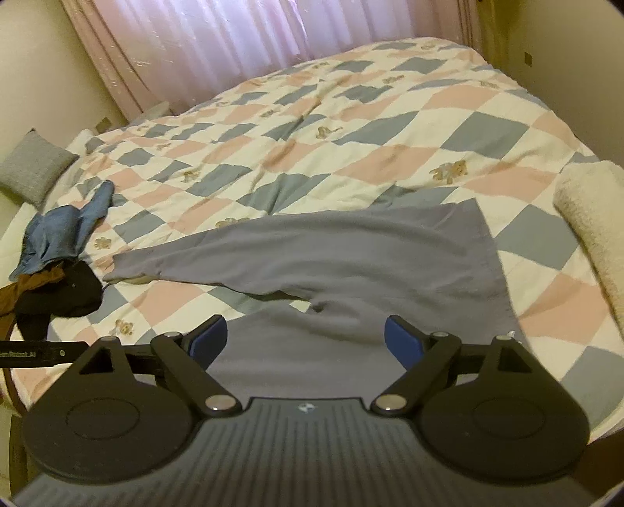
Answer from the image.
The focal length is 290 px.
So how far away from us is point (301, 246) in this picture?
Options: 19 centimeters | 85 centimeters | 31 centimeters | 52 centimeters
52 centimeters
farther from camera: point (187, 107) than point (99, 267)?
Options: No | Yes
Yes
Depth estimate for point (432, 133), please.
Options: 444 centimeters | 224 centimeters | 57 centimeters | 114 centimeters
57 centimeters
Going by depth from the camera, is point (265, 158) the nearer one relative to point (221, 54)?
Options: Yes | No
Yes
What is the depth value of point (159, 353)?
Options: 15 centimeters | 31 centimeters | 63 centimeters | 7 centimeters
7 centimeters
